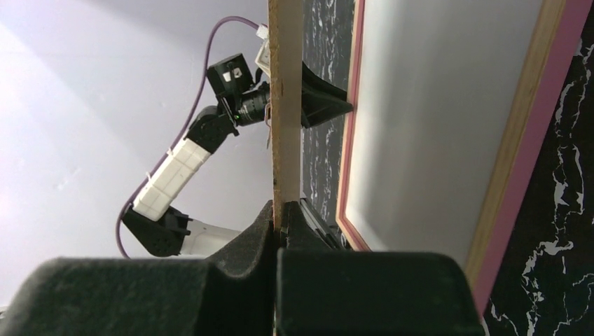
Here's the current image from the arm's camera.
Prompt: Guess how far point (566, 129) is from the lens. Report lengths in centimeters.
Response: About 19.7 centimeters.

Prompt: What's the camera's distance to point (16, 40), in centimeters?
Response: Somewhere near 77.7 centimeters.

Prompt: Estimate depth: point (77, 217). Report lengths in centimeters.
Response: Depth: 90.2 centimeters.

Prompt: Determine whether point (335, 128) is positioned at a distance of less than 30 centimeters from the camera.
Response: no

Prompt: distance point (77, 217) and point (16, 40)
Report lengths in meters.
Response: Close to 0.495 meters.

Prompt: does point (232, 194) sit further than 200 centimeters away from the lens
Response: no

